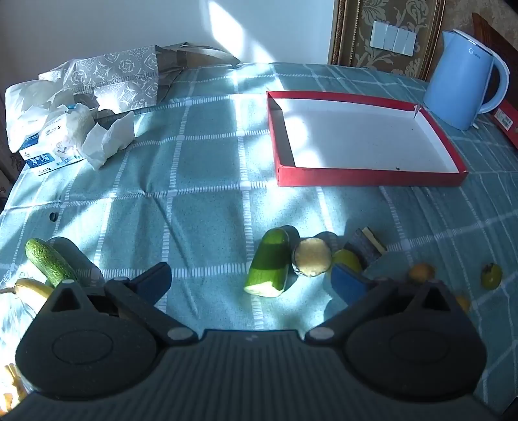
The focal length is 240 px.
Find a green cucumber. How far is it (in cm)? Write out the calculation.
Location: (272, 257)
Edge pixels: (262, 296), (280, 228)
Span in pixels = sqrt((280 - 262)^2 + (296 - 228)^2) = 70 px
Physical span: about 6.5 cm
Depth = focal length * physical span / span in pixels = 240 * 6.5 / 70 = 22.3 cm
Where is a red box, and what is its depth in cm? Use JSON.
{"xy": [400, 119], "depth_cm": 38.2}
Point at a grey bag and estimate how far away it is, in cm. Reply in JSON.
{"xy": [130, 79], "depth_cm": 37.1}
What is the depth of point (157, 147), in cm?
33.7
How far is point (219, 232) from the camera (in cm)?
25.2
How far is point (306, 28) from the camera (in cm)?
57.4
